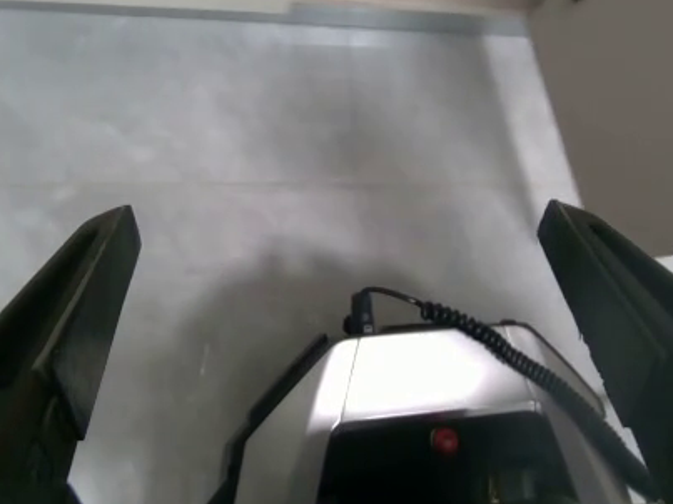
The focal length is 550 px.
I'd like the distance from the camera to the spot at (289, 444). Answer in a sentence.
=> Looking through the camera, the spot at (289, 444) is about 54.6 centimeters away.
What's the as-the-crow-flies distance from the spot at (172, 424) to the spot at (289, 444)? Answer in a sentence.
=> Measured point to point, the spot at (172, 424) and the spot at (289, 444) are 26.4 centimeters apart.
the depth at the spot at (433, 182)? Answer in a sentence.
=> Judging by eye, the spot at (433, 182) is 88.6 centimeters from the camera.
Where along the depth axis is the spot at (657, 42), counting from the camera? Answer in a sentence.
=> The depth at the spot at (657, 42) is 64.8 centimeters.
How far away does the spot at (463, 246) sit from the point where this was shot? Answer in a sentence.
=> In camera coordinates, the spot at (463, 246) has a depth of 88.5 centimeters.
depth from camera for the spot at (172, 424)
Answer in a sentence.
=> The camera is separated from the spot at (172, 424) by 73.6 centimeters.
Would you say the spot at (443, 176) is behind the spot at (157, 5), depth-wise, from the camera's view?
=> yes
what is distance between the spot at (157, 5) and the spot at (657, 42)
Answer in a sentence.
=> The actual distance between the spot at (157, 5) and the spot at (657, 42) is close to 60.6 centimeters.
